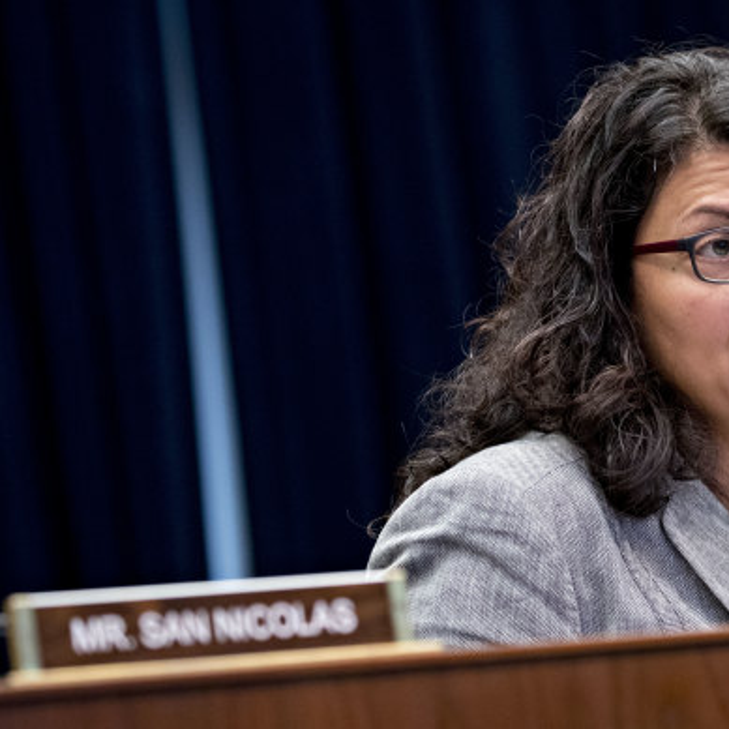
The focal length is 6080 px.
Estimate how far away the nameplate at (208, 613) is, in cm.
450.3
